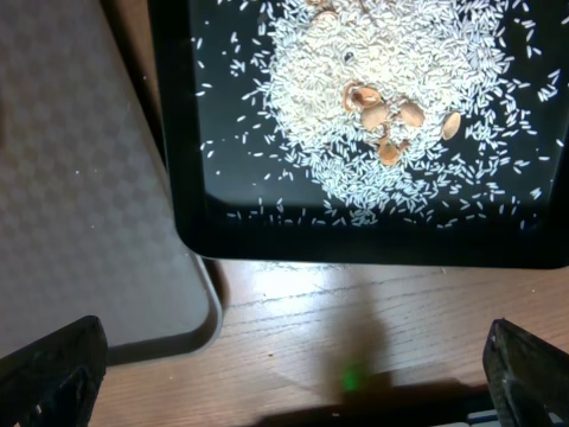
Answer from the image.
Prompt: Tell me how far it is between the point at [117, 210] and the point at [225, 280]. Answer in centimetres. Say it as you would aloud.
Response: ten centimetres

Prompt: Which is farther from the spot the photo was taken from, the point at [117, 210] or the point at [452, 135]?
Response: the point at [117, 210]

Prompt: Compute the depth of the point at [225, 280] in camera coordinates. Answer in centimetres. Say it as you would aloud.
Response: thirty-two centimetres

